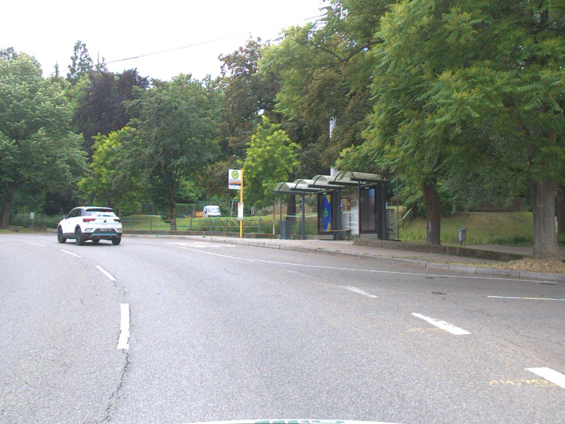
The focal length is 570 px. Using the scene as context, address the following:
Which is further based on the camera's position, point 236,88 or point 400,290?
point 236,88

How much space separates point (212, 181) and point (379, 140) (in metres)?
33.9

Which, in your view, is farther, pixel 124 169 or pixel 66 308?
pixel 124 169

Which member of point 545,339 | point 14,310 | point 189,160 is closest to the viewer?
point 545,339

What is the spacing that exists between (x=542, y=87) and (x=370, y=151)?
740cm

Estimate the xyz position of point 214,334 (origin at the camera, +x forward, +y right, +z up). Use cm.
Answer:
(729, -87, -149)

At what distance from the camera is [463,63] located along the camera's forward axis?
12.0m

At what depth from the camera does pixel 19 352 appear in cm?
632

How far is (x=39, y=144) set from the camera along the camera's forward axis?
4276 cm

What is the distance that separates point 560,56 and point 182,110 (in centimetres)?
2854

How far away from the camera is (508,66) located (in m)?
12.4

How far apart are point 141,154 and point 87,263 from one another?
2643 cm

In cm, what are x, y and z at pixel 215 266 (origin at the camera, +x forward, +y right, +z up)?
(1518, -178, -140)

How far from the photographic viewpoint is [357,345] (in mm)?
6677

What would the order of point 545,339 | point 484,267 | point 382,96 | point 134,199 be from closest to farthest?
point 545,339
point 484,267
point 382,96
point 134,199

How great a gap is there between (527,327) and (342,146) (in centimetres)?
1297

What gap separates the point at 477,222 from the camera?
4557 cm

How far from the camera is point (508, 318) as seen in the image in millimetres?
8227

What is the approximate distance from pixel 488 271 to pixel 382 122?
216 inches

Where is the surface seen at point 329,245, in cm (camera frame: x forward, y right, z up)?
(2169, 179, -122)

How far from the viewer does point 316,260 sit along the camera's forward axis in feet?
56.7

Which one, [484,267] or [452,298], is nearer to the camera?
[452,298]

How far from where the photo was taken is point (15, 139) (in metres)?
47.7
